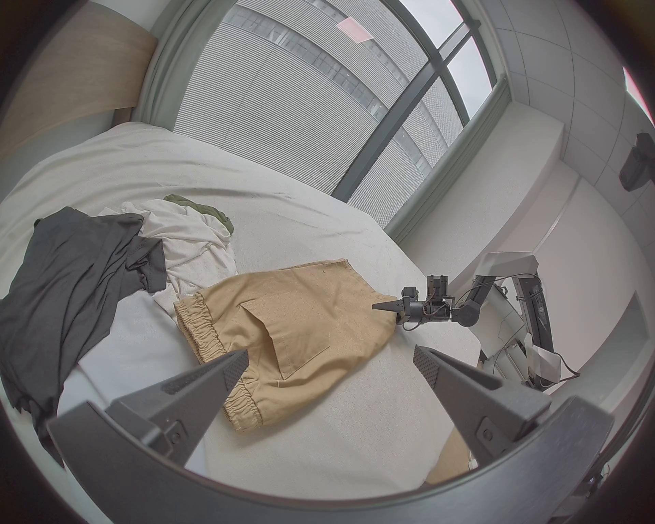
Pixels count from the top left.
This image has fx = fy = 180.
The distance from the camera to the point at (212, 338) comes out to 159 mm.
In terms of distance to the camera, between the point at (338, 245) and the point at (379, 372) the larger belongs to the point at (338, 245).
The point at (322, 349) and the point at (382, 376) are 160 mm apart.
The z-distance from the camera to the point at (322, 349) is 262 mm.
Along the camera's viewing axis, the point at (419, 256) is 1914 mm out.
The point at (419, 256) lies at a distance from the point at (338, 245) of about 1623 mm.
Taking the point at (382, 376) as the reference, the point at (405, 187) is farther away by 1304 mm.
